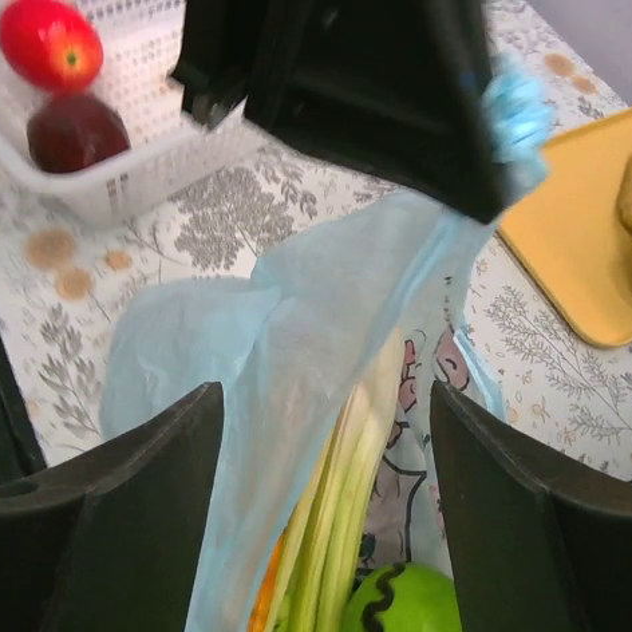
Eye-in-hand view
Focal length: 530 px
To open up the sideways distance to the round green vegetable at 403,603, should the arm shift left or right as seen by the wrist camera?
[A] right
[B] left
[B] left
If a plan requires the round green vegetable at 403,603 to be left of the gripper in the camera view, is that requirement met?
[A] yes
[B] no
[B] no
